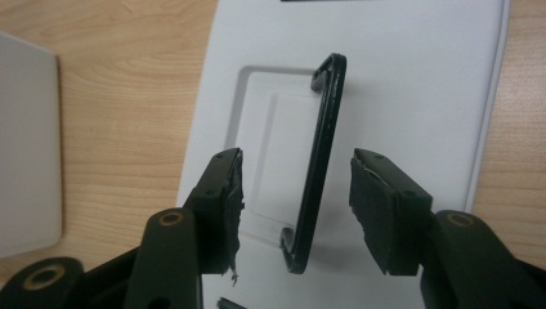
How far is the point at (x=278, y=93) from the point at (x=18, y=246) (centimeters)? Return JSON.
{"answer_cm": 27.6}
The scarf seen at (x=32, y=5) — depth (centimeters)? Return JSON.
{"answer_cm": null}
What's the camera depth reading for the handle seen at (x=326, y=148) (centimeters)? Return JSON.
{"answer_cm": 12.5}
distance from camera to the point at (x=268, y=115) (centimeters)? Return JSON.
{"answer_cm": 18.6}
